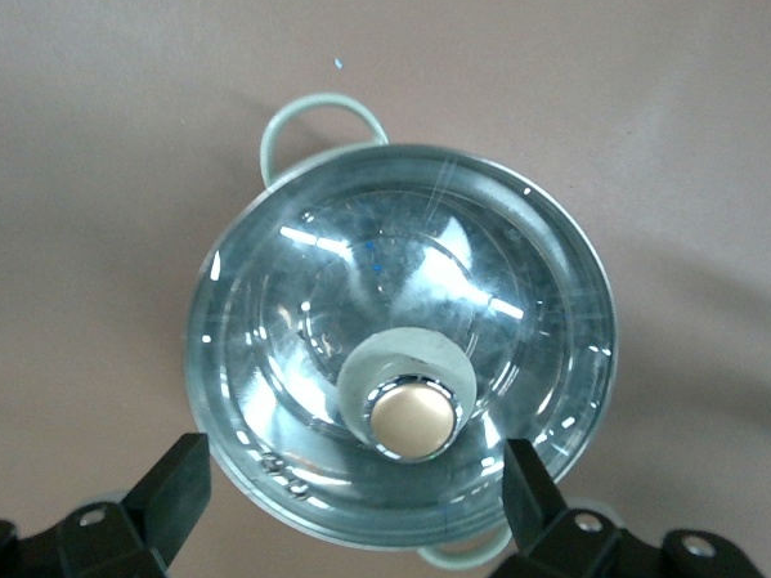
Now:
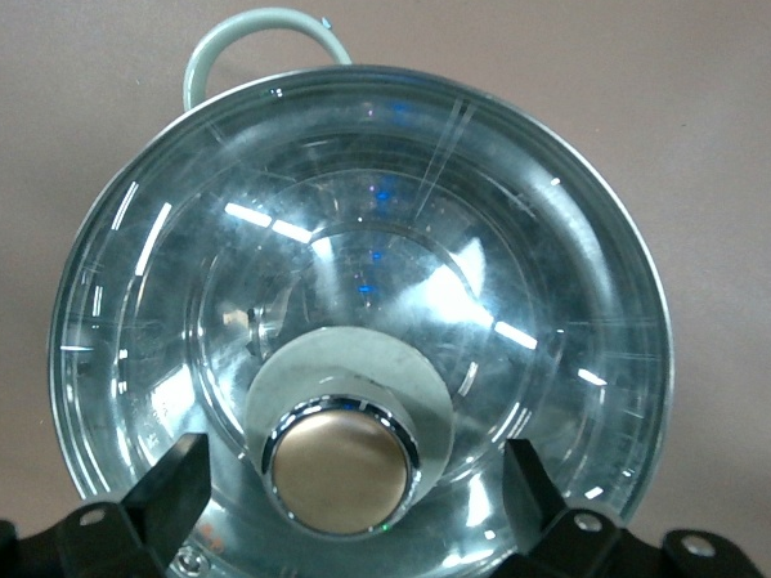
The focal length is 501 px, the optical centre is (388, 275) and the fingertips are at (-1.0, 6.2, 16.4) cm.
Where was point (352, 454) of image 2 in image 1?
[419, 409]
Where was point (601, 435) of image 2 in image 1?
[572, 379]
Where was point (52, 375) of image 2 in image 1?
[189, 385]
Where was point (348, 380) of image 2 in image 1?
[407, 362]
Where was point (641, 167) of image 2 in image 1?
[597, 168]
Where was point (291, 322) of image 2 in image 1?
[332, 312]
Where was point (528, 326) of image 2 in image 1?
[515, 301]
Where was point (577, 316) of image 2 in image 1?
[551, 291]
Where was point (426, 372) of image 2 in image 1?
[457, 352]
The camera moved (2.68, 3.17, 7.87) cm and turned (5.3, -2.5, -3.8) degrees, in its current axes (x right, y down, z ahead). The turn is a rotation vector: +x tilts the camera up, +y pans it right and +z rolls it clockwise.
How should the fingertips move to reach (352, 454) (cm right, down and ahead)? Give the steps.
In image 1: (419, 409)
Lens distortion: small
With the camera's turn undone = (419, 409) rotated by (-5.3, 2.5, 3.8) degrees = (431, 463)
Disparity in x = 431 - 352 = 79 px
Pixels from centre = 431 - 388 = 43 px
Depth = (focal length × move right - pixels from centre × move ahead) / disparity = (501 × 2.68 - 43 × 7.87) / 79 = (1342.68 - 338.41) / 79 = 1004.27 / 79 = 12.7 cm
Right of the camera = (x - centre x) × depth / focal length = (352 - 388) × 12.7 / 501 = -0.9 cm
Down from the camera = (y - centre y) × depth / focal length = (454 - 275) × 12.7 / 501 = 4.5 cm
Offset = (right, down, depth) - fingertips = (-0.9, 4.5, 12.7) - (-1.0, 6.2, 16.4) = (0.1, -1.7, -3.7) cm
If I closed now, would that point be between the fingertips? no
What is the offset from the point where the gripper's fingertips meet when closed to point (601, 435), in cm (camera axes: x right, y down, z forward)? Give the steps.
In image 1: (572, 379)
Lens distortion: small, but there's too little parallax to triangulate reliably
Depth by eye ≈ 19.6 cm
Right of the camera = (x - centre x) × depth / focal length = (601 - 388) × 19.6 / 501 = 8.3 cm
Down from the camera = (y - centre y) × depth / focal length = (435 - 275) × 19.6 / 501 = 6.3 cm
Offset = (right, down, depth) - fingertips = (8.3, 6.3, 19.6) - (-1.0, 6.2, 16.4) = (9.3, 0.1, 3.2) cm
If I closed now, would that point be between the fingertips? no
